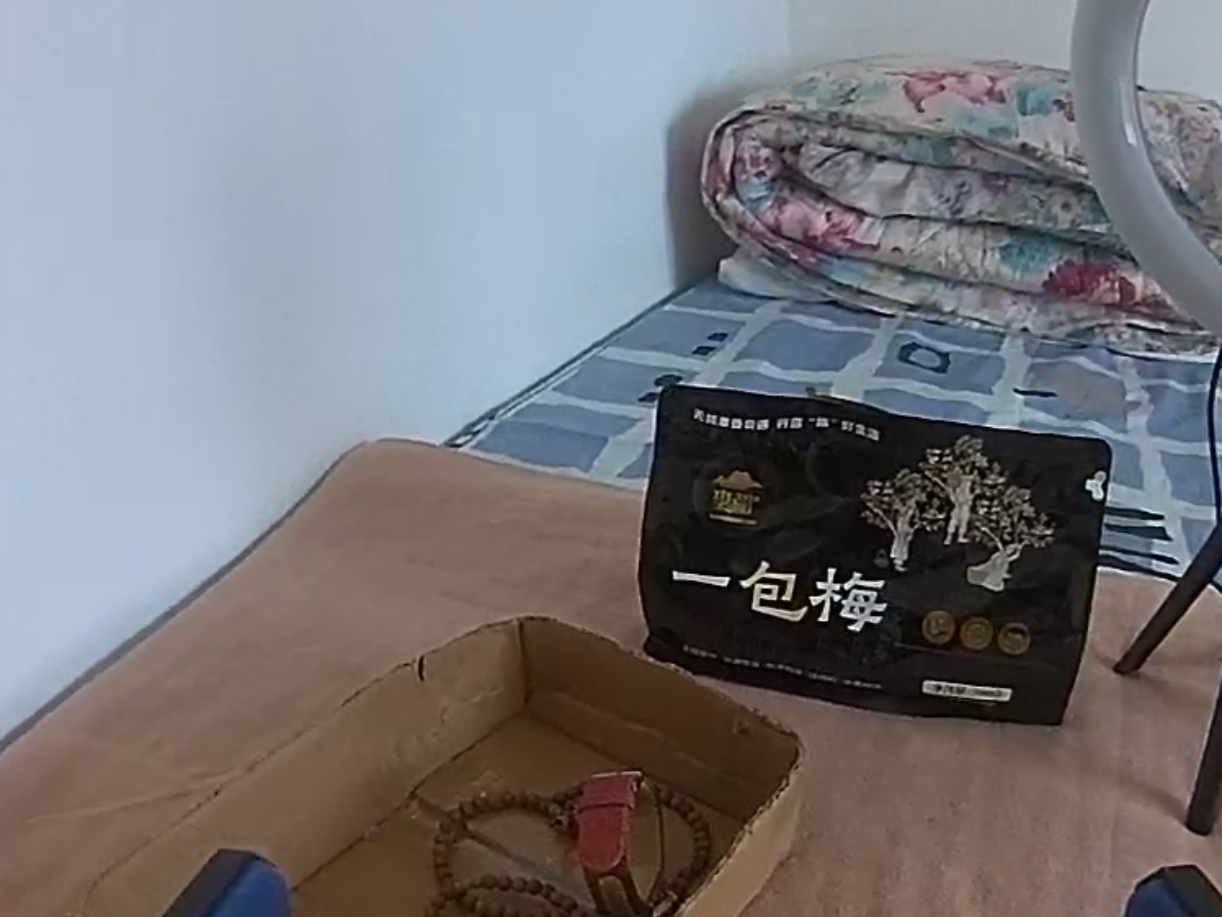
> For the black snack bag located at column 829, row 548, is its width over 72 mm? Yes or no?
yes
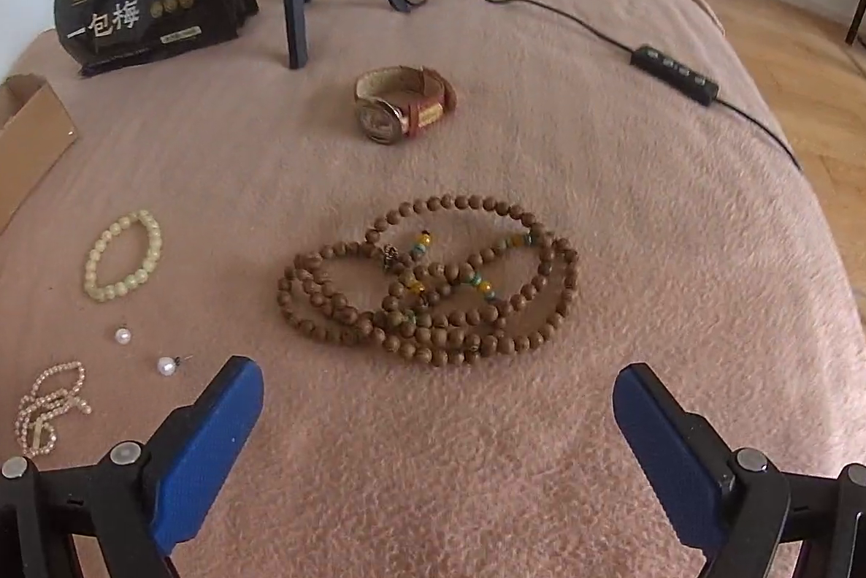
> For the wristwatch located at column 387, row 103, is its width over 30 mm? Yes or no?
yes
